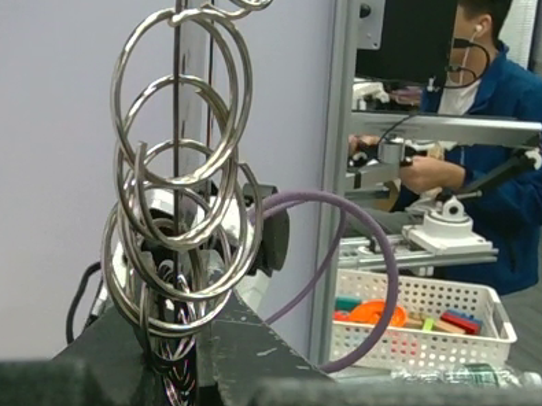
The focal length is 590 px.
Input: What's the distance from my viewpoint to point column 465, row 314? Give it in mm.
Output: 1158 mm.
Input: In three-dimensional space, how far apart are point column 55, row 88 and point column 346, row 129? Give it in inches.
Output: 16.0 in.
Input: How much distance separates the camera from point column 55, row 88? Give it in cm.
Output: 73.5 cm.
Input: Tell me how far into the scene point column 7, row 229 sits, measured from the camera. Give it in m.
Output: 0.767 m.
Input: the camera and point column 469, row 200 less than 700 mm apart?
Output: No.
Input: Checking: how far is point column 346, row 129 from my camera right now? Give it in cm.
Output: 86.6 cm.
